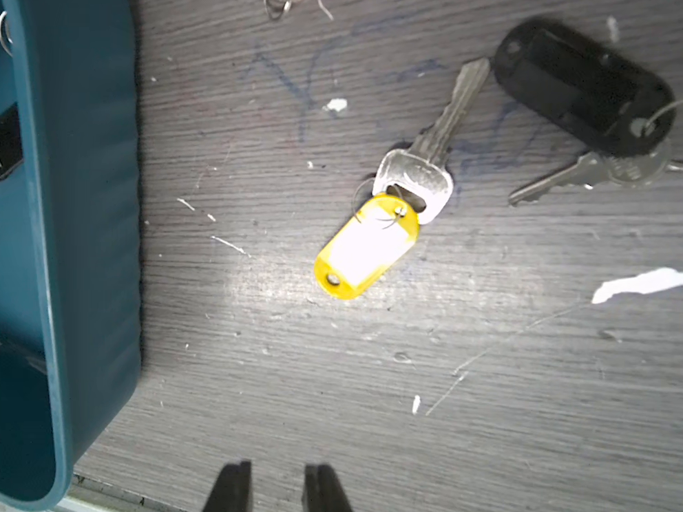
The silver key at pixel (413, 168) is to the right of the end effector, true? Yes
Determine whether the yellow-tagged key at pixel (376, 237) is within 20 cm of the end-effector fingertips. Yes
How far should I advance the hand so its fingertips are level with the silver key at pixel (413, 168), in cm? I'd say 9 cm.
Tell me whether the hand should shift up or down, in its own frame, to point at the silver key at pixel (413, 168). The gripper should go up.
